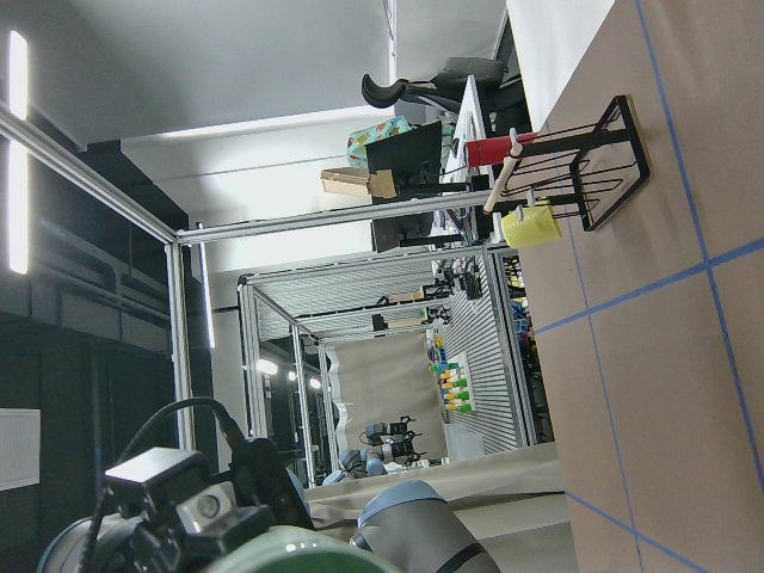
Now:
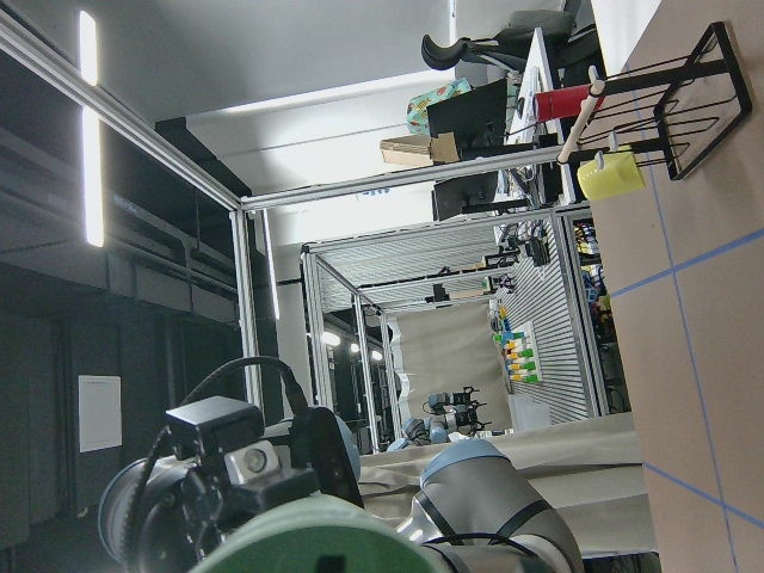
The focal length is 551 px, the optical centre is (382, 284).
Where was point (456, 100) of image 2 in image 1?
[394, 140]
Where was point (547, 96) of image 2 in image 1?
[476, 144]
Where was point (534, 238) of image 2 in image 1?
[467, 272]
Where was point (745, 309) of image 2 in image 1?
[648, 352]
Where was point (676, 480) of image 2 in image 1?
[594, 509]
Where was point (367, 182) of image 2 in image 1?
[305, 218]
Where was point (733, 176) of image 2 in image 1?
[636, 231]
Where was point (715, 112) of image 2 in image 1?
[620, 175]
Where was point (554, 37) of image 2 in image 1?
[487, 83]
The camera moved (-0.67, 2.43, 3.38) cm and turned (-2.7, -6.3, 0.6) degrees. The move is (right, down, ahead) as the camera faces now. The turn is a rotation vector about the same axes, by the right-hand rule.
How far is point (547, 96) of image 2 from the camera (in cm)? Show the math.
In image 1: (476, 144)
Lens distortion: small
With the camera's turn undone = (476, 144) rotated by (2.7, 6.3, -0.6) degrees = (540, 111)
Parallax in y = 111 − 96 = 15 px
Pixels from centre = 111 − 284 = -173 px
Depth = (focal length × move down − pixels from centre × move ahead) / parallax = (551 × 2.43 − (-173) × 3.38) / 15 = (1338.93 − (-584.74)) / 15 = 1923.67 / 15 = 128.2 cm
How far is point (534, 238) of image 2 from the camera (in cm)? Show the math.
In image 1: (467, 272)
Lens distortion: small
With the camera's turn undone = (467, 272) rotated by (2.7, 6.3, -0.6) degrees = (530, 244)
Parallax in y = 244 − 238 = 6 px, too small to triangulate
Depth ≈ 222.7 cm
